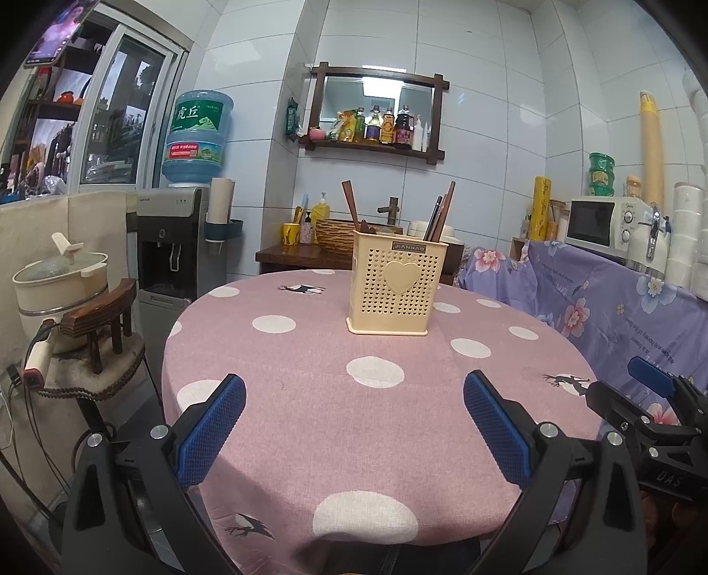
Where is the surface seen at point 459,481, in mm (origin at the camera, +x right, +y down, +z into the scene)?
(84, 146, 168)

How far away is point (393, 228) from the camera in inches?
42.21

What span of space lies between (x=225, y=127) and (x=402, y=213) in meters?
0.986

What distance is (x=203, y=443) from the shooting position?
0.069m

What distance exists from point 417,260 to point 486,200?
4.099 feet

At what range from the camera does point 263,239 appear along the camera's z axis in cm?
109.8

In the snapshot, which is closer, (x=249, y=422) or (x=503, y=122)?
(x=249, y=422)

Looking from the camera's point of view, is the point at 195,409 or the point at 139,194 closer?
the point at 195,409

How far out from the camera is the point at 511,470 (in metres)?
0.062

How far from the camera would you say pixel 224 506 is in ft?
0.431

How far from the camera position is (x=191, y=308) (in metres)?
0.426

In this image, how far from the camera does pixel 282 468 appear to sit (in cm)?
17.1

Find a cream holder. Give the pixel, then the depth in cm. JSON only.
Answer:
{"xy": [390, 283], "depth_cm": 40.1}

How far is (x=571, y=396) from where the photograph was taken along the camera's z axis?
0.893 feet

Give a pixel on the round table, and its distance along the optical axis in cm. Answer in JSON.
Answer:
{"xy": [310, 398], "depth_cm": 25.9}

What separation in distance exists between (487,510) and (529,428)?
14.2 centimetres

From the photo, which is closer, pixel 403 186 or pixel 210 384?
pixel 210 384

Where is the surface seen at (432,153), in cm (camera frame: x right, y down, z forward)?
(40.8, -74.8, 123.2)

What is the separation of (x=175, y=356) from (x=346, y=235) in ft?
2.743
